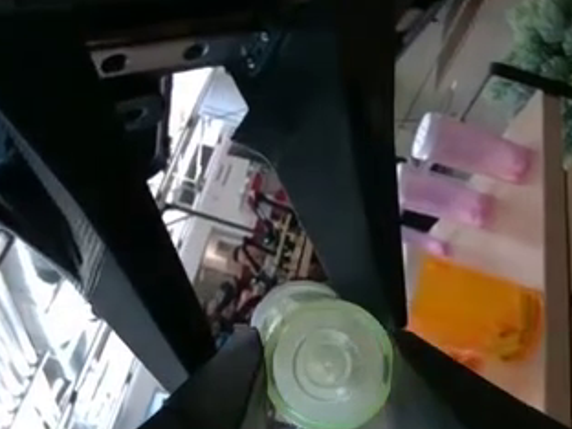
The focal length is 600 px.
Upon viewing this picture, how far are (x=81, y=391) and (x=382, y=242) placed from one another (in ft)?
13.861

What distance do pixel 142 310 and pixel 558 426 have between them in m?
0.070

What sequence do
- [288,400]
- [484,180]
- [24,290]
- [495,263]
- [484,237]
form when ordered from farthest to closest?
[24,290] → [484,180] → [484,237] → [495,263] → [288,400]

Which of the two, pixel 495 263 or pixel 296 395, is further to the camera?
pixel 495 263

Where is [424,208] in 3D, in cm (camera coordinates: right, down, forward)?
(8.6, -0.4, 37.4)

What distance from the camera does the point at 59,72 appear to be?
0.102 metres

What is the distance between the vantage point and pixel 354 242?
0.132 m

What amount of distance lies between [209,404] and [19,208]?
86 millimetres

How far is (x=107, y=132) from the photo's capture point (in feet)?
0.343

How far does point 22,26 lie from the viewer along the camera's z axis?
0.101 meters

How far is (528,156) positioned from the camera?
336mm

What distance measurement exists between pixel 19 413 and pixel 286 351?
398.6cm

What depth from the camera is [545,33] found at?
421 mm

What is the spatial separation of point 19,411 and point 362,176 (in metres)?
3.975

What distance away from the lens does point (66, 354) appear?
387.5cm

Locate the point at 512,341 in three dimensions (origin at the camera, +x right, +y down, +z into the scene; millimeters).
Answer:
(103, 58, 268)

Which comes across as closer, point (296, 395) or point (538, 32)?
point (296, 395)

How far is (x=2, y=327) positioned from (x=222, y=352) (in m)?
3.873

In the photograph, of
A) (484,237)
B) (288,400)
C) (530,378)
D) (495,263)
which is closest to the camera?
(288,400)

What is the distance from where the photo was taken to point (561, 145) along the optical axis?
1.071ft

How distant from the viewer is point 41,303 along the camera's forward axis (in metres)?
3.749

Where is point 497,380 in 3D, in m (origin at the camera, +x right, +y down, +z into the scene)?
(0.105, 0.082, 0.289)
